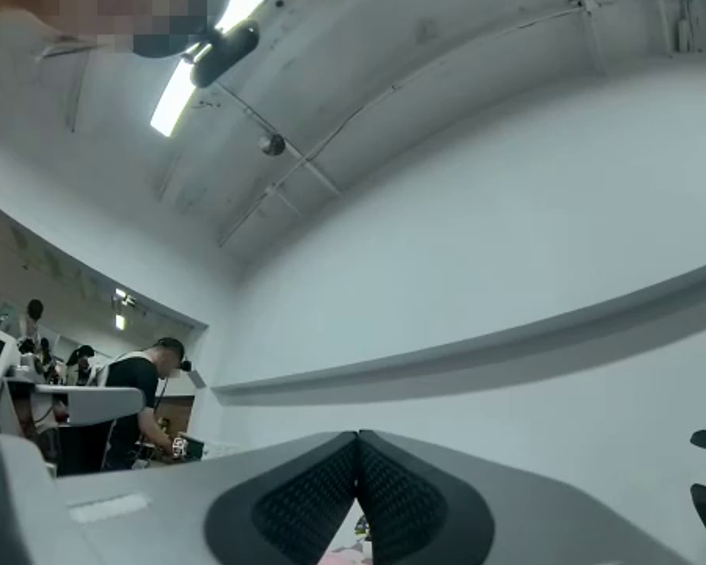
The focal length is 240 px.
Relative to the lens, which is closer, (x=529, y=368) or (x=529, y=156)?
(x=529, y=368)

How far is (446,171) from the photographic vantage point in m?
1.282

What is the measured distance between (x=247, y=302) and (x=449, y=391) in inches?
82.78

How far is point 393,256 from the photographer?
1.197 meters

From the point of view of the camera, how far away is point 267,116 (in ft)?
5.625

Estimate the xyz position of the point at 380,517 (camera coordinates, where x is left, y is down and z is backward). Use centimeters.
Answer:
(-1.1, 9.7, -7.0)

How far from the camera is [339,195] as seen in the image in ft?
6.692

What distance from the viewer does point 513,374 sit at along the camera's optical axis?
2.258 ft

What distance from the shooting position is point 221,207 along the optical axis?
250.2cm

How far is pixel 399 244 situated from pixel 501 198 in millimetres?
531

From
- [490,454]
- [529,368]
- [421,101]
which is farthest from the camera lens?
[421,101]

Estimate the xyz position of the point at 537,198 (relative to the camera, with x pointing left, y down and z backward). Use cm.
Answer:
(-74.6, -36.5, -80.9)

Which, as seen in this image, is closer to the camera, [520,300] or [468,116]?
[520,300]

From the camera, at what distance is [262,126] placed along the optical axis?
1.524m

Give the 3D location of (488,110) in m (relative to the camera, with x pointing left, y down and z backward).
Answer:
(-0.919, -1.220, -1.346)

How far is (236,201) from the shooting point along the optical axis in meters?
2.442

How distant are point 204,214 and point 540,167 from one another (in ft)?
10.255

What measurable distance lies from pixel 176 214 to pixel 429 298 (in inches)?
117.08

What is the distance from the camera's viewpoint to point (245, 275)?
9.123ft

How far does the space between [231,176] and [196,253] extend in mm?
972

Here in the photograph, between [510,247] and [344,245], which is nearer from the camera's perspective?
[510,247]

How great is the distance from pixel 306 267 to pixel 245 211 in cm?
134.8

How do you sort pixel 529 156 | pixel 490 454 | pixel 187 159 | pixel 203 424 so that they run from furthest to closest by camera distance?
1. pixel 187 159
2. pixel 203 424
3. pixel 529 156
4. pixel 490 454
